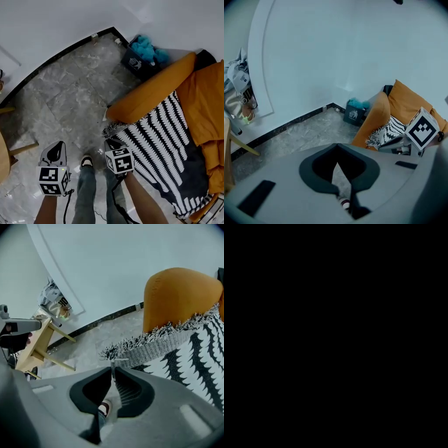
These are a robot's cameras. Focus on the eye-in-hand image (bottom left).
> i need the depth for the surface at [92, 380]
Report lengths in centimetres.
6.4 centimetres
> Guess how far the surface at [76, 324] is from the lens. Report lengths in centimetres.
77.6 centimetres
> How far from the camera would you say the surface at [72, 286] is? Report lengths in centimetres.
48.1 centimetres
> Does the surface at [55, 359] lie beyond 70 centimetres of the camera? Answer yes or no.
no
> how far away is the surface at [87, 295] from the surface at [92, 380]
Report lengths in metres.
0.731 metres
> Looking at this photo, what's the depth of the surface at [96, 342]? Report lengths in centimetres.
73.4 centimetres
